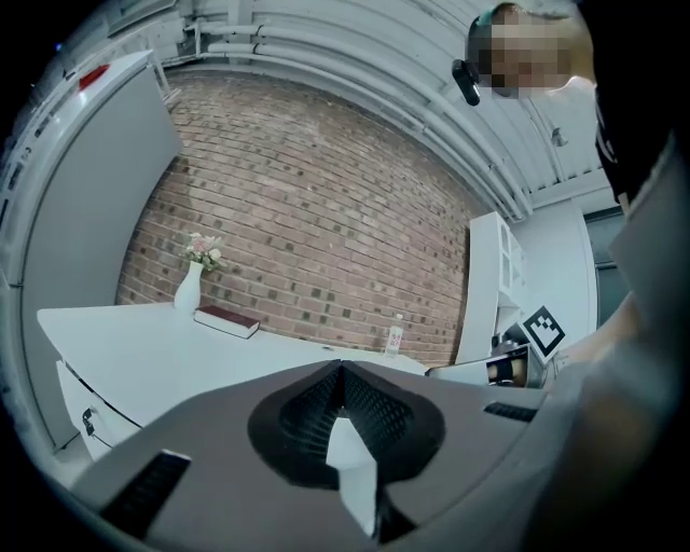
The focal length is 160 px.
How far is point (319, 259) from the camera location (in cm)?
79.6

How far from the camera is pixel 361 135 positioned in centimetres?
97.6

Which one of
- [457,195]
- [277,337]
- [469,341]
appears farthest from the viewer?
[457,195]

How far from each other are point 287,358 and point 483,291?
132.9 centimetres

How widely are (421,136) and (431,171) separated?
43.8 centimetres

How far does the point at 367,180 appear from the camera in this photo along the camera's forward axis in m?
0.942

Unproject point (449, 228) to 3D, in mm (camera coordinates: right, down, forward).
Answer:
(868, -388, 1192)

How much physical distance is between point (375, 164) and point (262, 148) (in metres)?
0.727

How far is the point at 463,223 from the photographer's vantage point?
4.221 ft

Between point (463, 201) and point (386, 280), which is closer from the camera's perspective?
point (386, 280)

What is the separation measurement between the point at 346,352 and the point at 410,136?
1.818 meters

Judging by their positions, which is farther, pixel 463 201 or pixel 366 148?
pixel 463 201

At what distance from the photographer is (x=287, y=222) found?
2.472 ft

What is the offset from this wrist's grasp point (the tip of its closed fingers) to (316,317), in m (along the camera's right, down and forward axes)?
(-0.145, 0.155, 0.653)

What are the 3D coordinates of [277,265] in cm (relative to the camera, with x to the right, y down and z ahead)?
(-31.3, -4.1, 72.3)

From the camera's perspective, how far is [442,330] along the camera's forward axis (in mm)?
1062

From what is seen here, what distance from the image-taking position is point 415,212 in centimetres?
106.2

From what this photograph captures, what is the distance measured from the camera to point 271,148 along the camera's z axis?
29.38 inches

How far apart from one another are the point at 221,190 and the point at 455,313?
5.705 feet

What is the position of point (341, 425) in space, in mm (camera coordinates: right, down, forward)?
(-6, 264, 223)

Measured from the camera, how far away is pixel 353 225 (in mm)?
877

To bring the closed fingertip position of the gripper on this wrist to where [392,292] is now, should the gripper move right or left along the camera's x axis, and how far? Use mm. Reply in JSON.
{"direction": "right", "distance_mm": 275}

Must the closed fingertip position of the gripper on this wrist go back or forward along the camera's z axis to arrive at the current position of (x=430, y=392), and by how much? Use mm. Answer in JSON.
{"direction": "back", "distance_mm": 51}

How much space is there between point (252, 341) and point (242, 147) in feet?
3.312

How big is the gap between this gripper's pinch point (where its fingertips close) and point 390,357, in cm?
77.8

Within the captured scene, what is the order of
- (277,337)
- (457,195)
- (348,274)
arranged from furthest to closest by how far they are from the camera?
(457,195), (348,274), (277,337)
